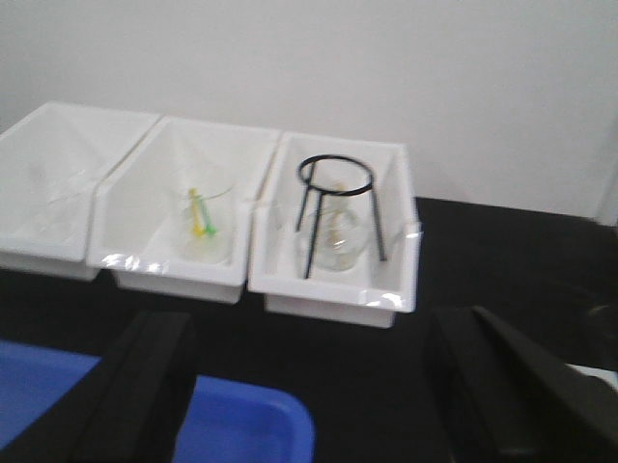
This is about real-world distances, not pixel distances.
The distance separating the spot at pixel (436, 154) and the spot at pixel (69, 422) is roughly 0.647 meters.
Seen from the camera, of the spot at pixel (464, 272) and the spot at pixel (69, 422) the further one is the spot at pixel (464, 272).
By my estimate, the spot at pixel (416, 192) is 0.710 meters from the camera.
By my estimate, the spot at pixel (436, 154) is 0.671 meters from the camera.
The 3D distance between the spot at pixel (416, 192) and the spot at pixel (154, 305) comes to 0.405 meters.
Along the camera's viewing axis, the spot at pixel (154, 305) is 0.501 meters out.
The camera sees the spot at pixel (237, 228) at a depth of 0.462 meters.
